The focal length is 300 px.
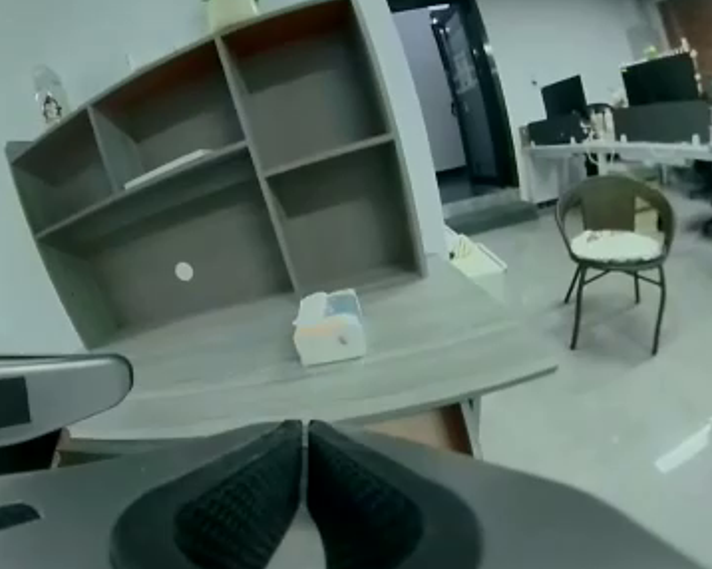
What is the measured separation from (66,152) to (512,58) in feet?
12.775

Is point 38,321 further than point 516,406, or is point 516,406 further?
point 516,406

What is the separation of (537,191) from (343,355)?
372.7 centimetres

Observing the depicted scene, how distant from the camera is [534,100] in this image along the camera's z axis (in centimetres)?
286.1

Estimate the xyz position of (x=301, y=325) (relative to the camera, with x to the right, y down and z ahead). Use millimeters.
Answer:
(-70, 54, 384)

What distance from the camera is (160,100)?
516 millimetres

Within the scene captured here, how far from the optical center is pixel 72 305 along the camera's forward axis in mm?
571

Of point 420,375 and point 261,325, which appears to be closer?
point 420,375

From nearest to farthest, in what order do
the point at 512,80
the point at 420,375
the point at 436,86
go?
the point at 420,375
the point at 512,80
the point at 436,86

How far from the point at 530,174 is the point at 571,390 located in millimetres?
2903

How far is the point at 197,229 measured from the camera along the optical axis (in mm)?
638

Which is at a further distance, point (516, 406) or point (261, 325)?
point (516, 406)

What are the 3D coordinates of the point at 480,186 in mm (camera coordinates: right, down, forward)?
(1565, -1207, 3600)

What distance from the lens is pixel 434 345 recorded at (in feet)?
1.248

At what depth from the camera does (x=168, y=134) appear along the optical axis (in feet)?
1.813

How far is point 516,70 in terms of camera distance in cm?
274.3

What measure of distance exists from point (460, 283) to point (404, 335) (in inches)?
6.81

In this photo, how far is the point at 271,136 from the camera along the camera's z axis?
582mm

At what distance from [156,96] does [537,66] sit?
12.717ft

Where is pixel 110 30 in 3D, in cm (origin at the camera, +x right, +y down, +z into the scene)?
(-55.6, -61.7, 43.5)

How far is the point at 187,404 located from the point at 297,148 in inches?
20.88

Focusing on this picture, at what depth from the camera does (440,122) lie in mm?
3540

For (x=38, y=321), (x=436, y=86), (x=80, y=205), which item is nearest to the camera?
(x=38, y=321)
